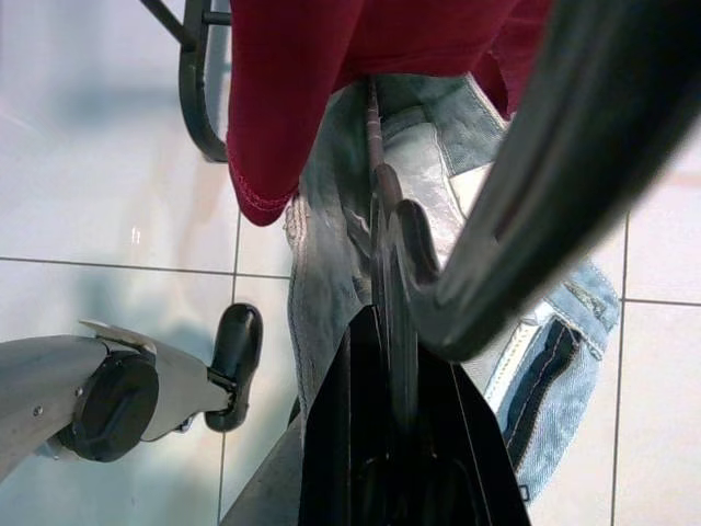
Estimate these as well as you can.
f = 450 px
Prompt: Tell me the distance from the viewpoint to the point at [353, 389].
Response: Approx. 2.8 in.

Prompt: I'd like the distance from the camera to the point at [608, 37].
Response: Approx. 1.8 in.

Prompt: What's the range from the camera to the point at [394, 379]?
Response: Approx. 2.9 in.

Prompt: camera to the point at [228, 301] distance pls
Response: Approx. 25.9 in.

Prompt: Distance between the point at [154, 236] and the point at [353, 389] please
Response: Approx. 26.5 in.

